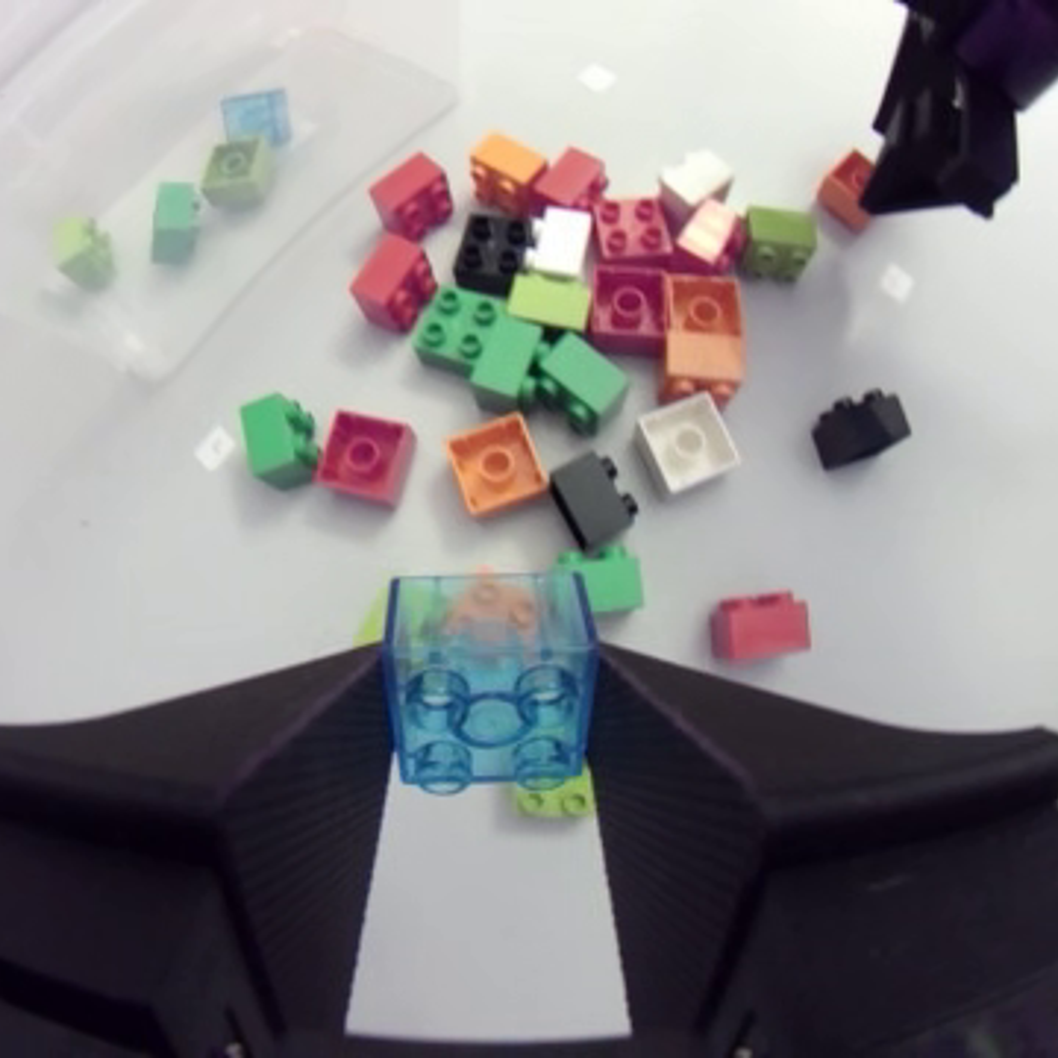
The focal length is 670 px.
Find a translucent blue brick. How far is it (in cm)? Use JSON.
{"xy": [492, 674], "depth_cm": 9.6}
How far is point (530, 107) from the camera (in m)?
0.319
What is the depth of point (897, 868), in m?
0.036
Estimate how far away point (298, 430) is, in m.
0.272
